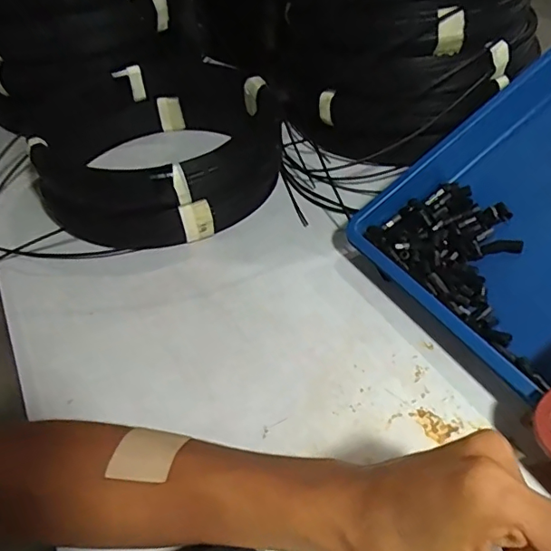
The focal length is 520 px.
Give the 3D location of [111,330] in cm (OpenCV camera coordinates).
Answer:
(-14.0, 4.7, 44.6)

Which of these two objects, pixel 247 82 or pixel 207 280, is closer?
pixel 207 280

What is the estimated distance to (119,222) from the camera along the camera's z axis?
50.0cm

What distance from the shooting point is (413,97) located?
0.537 meters

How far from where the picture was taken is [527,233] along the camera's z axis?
16.98 inches

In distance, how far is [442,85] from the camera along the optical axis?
0.526 m

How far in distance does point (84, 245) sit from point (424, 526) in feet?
1.385

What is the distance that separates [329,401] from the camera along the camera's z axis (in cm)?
37.7

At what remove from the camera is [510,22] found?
533 mm

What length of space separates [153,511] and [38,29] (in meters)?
0.526

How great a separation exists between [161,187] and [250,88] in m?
0.191

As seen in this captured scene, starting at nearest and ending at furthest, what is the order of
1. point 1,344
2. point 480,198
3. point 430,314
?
point 430,314 → point 480,198 → point 1,344

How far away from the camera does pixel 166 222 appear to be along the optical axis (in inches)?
19.83

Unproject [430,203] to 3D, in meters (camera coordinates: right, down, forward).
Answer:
(0.144, -0.067, 0.485)

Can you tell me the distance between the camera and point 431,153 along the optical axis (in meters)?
0.477

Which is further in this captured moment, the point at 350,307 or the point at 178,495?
the point at 350,307

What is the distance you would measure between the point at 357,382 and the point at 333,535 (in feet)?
0.518

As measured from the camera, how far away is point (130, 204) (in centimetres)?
48.5

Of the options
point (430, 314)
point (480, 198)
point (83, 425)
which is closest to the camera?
point (83, 425)

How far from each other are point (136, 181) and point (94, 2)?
243 mm

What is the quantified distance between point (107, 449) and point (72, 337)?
18.5 centimetres

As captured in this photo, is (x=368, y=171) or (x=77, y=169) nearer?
(x=77, y=169)

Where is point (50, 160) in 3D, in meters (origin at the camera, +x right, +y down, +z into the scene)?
(-0.215, -0.109, 0.497)
